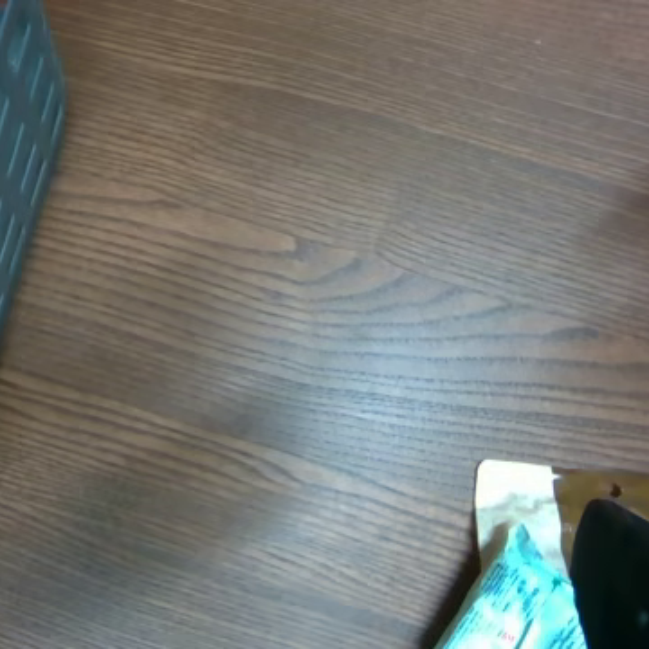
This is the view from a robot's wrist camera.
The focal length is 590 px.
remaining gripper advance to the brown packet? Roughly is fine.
19 centimeters from the fingertips.
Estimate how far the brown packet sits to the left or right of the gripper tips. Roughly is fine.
For the brown packet: 16 centimeters to the right.
